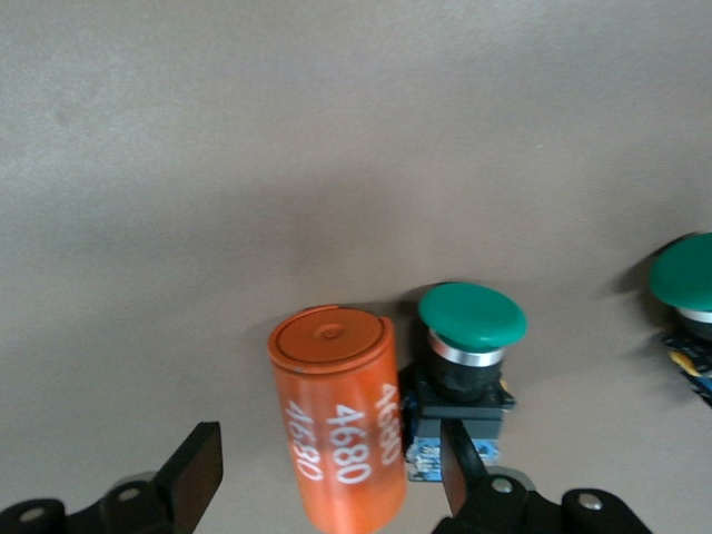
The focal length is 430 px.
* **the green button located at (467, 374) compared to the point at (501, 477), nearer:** the point at (501, 477)
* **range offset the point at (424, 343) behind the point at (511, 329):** 3.6 cm
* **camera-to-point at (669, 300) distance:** 15.7 cm
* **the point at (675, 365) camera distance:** 19.0 cm
